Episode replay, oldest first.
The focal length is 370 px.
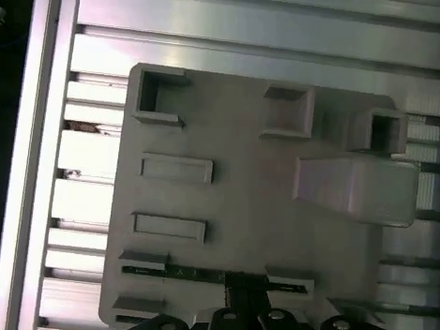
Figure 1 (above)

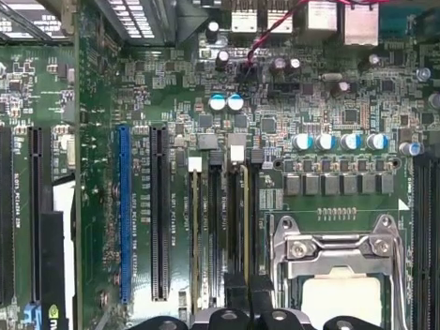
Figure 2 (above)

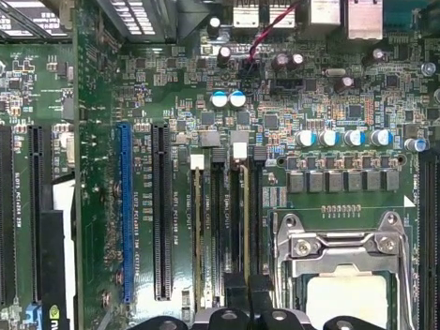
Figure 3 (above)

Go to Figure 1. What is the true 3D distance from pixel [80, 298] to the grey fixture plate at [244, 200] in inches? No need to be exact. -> Best guess: 6 inches.
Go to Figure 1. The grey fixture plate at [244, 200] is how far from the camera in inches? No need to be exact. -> Approximately 12 inches.
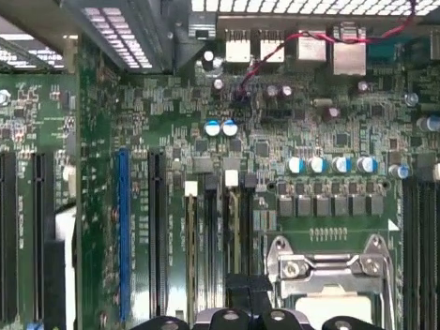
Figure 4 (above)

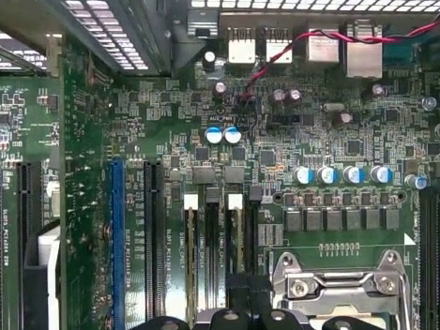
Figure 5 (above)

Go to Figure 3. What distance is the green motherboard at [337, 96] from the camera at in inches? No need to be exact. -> The green motherboard at [337, 96] sits about 8 inches away.
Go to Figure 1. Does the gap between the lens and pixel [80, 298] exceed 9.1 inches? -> Yes.
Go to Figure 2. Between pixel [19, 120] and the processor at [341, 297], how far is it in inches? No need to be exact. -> About 8 inches apart.
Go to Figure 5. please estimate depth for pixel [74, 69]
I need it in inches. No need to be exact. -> 5 inches or so.
